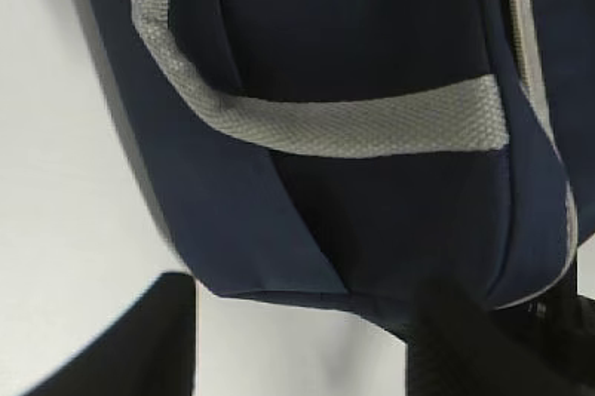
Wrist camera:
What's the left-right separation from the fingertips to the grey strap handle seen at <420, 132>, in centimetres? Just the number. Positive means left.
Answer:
-3.2
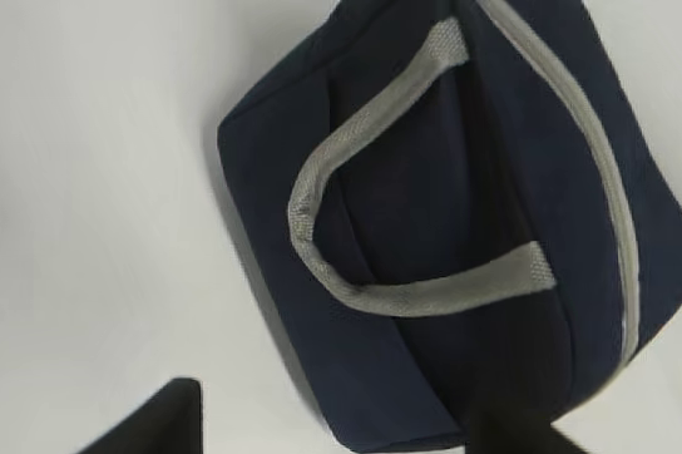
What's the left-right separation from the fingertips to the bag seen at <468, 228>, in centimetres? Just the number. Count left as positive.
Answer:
-5.2
